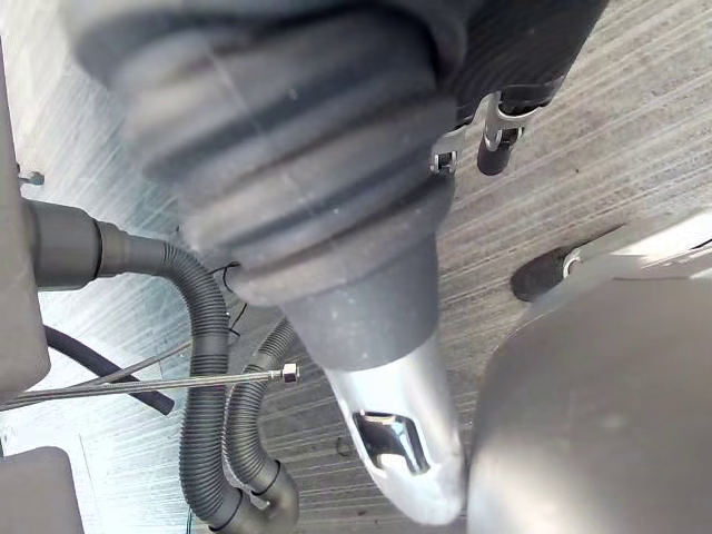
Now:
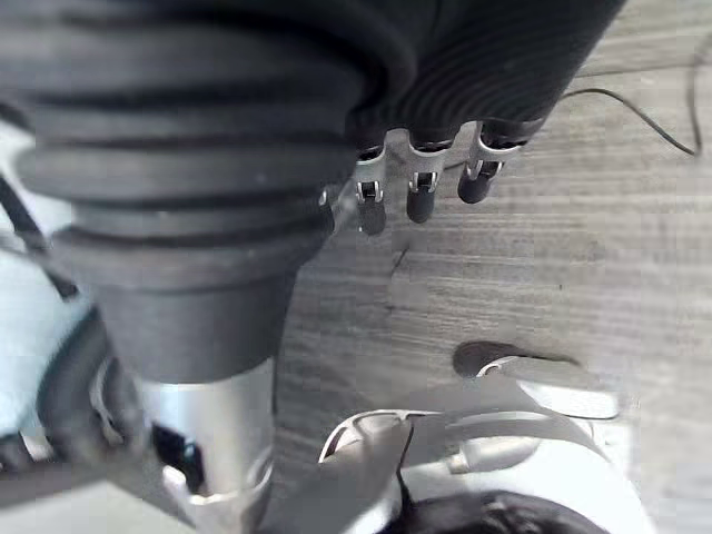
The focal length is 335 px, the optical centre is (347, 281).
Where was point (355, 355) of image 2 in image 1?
hidden
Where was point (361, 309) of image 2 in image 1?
hidden
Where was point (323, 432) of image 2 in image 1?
hidden
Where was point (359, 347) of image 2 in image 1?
hidden
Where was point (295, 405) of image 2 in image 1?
hidden
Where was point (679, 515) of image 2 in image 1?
out of view
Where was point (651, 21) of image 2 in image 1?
out of view
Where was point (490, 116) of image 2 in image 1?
on the gripper
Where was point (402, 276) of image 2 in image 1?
hidden
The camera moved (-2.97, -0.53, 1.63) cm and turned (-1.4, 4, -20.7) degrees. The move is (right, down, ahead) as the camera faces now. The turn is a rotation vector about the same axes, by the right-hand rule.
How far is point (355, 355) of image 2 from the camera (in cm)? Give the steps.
In image 1: hidden, so can't triangulate
Estimated depth ~ 65.6 cm
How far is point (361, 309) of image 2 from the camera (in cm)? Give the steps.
In image 1: hidden, so can't triangulate
Estimated depth ~ 66.3 cm
